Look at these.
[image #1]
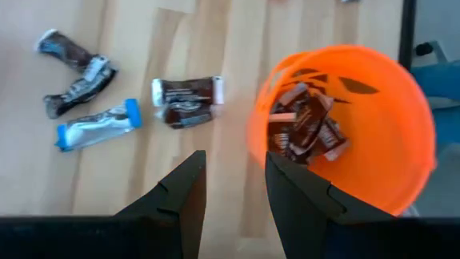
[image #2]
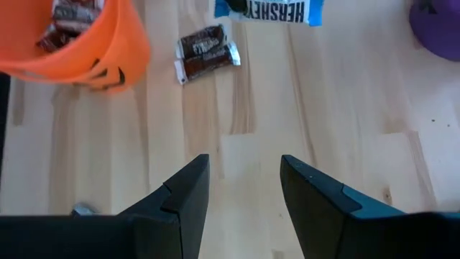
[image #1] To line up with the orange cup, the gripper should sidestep right.
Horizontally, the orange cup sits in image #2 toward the left.
